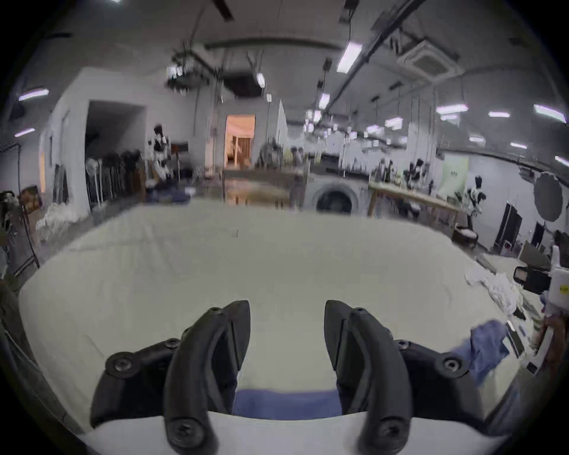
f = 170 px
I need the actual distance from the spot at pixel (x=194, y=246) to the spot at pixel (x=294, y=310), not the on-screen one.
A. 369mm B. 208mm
A

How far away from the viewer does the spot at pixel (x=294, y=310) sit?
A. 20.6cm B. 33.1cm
B

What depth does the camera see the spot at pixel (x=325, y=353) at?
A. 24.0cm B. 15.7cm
A

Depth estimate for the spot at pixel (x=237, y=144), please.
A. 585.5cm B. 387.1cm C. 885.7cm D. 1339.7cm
A

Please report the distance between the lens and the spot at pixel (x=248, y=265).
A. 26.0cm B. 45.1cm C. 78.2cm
B

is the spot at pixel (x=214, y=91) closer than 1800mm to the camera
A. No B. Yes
A

